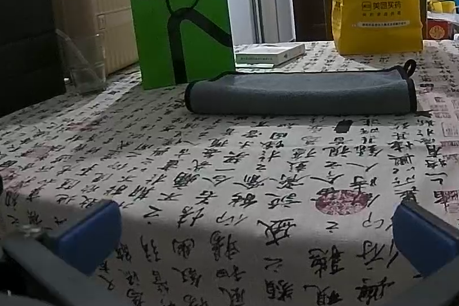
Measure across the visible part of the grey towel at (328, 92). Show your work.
Real size ~ 28.8 cm
Opposite edges: (186, 103), (413, 86)
Size in the image = sqrt((413 - 186)**2 + (103 - 86)**2) = 228 px
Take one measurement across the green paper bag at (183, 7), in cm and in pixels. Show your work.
Real size ~ 16.8 cm
Opposite edges: (132, 14), (227, 1)
Size in the image = sqrt((227 - 132)**2 + (14 - 1)**2) = 96 px
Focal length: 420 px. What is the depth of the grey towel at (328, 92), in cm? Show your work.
Distance = focal length * real size / size in the image = 420 * 28.8 / 228 = 53.1 cm
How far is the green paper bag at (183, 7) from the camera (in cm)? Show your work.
Distance = focal length * real size / size in the image = 420 * 16.8 / 96 = 73.5 cm
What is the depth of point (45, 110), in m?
0.661
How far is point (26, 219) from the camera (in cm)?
36.3
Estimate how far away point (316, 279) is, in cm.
26.8
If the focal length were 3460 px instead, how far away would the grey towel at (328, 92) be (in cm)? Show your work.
Distance = focal length * real size / size in the image = 3460 * 28.8 / 228 = 437.1 cm
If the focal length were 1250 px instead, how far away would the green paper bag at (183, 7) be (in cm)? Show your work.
Distance = focal length * real size / size in the image = 1250 * 16.8 / 96 = 218.8 cm
